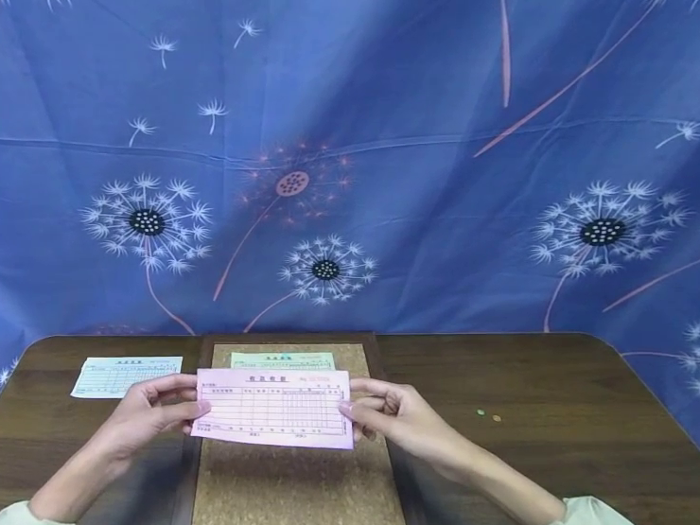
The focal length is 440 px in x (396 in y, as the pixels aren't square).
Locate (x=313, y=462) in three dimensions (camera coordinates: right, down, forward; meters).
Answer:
(-0.049, 0.294, 0.585)

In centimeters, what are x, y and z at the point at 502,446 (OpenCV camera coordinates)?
(19.8, 27.4, 65.2)

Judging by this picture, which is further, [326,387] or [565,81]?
[565,81]

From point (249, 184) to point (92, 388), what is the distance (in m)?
0.449

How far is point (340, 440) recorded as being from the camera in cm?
46.1

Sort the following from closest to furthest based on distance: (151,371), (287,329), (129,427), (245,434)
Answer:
(129,427), (245,434), (151,371), (287,329)

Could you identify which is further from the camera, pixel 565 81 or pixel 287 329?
pixel 287 329

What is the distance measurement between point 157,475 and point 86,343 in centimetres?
33.2

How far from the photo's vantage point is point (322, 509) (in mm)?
539

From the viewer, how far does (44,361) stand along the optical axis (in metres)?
0.666

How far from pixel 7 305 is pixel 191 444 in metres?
0.396

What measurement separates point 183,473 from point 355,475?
22.4 centimetres

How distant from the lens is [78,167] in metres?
0.467

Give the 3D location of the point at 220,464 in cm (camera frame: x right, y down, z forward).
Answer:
(-16.9, 29.8, 56.0)

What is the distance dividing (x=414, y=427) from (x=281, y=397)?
5.34 inches

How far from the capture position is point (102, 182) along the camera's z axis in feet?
1.610

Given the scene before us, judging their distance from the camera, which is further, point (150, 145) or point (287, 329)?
point (287, 329)

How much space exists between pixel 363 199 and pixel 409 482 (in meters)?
0.404

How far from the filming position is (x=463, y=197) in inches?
24.73

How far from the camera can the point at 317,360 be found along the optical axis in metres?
0.729

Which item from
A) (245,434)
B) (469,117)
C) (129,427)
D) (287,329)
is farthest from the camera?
(287,329)

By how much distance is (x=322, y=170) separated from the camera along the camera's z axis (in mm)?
543

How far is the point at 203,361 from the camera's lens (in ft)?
2.267
